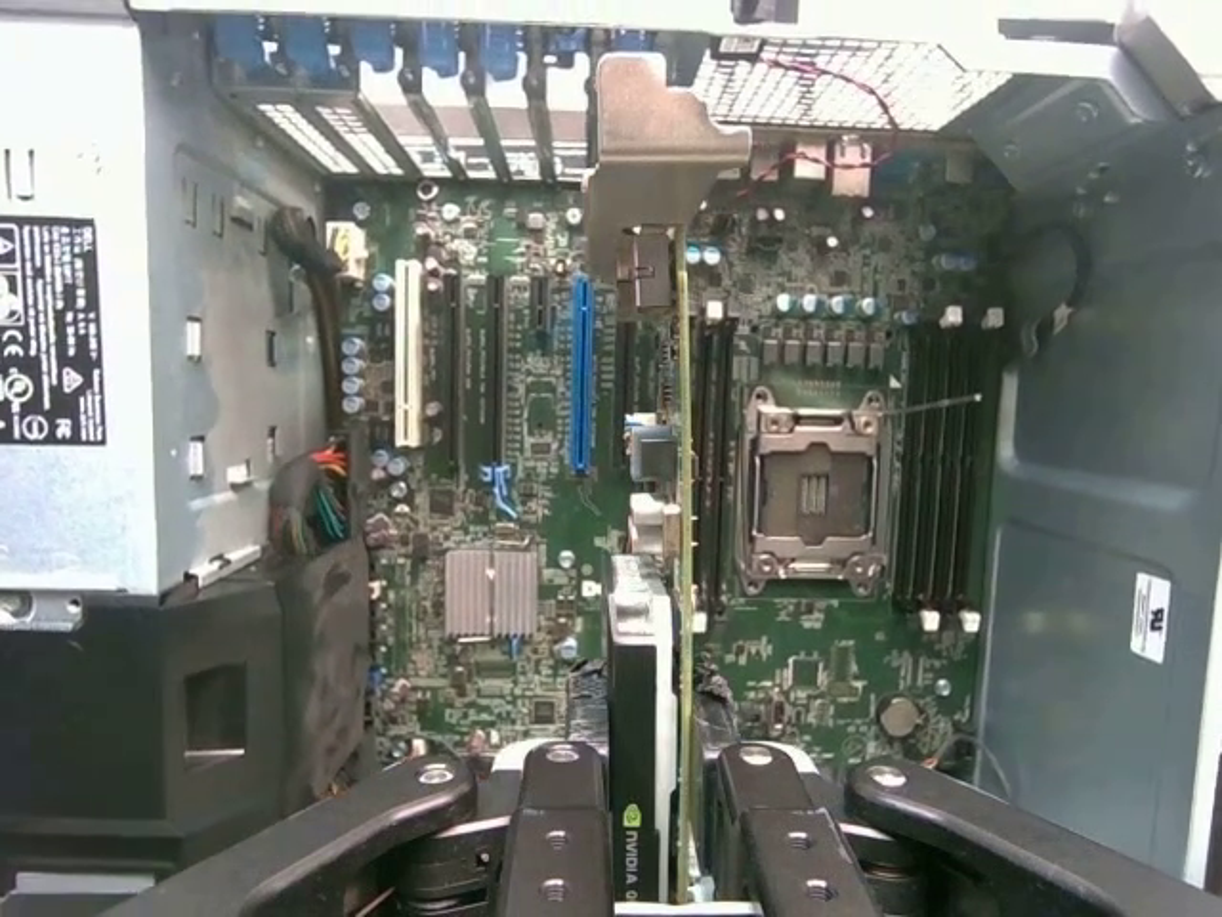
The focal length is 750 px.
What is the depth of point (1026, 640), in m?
0.345
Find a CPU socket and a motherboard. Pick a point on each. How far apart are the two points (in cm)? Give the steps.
CPU socket: pixel (812, 469), depth ~ 36.9 cm
Motherboard: pixel (516, 402), depth ~ 36.4 cm
Difference across the image ~ 14.8 cm
Depth difference = 36.9 - 36.4 = 0.5 cm
Straight-line distance = sqrt(difference across the image**2 + depth difference**2) = sqrt(14.8**2 + 0.5**2) = 14.8 cm
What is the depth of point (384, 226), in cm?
35.3
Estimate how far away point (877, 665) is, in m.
0.383
